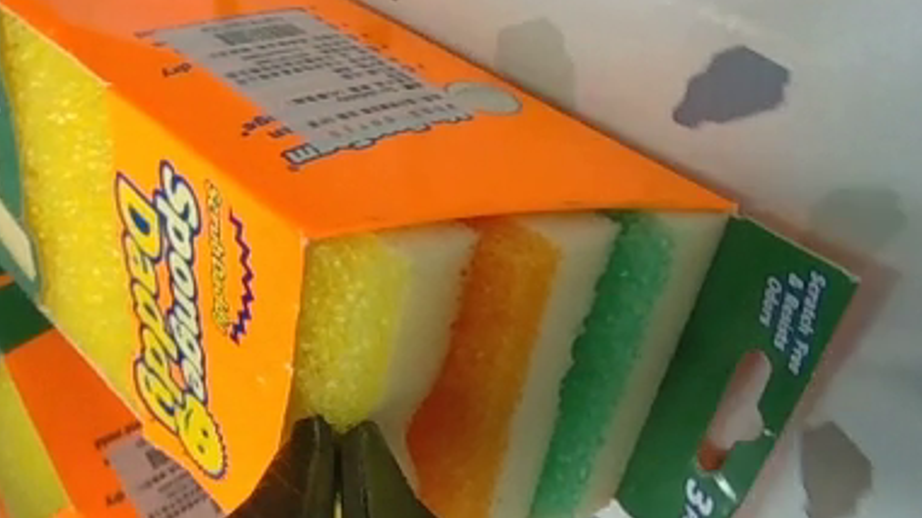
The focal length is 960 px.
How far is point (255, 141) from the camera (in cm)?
14.1
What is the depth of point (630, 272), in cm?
14.9
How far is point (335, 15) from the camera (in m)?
0.189
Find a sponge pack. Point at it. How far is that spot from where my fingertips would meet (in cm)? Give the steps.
Where the fingertips would meet: pixel (339, 444), depth ≈ 14.9 cm
Sponge pack: pixel (277, 211), depth ≈ 12.6 cm
Ahead = object depth - fingertip depth = 12.6 - 14.9 = -2.3 cm
Right of the fingertips ≈ -0.8 cm
Down from the fingertips ≈ -3.3 cm
Total distance = sqrt(ahead^2 + right^2 + down^2) = sqrt((-2.3)^2 + (-0.8)^2 + (-3.3)^2) = 4.1 cm
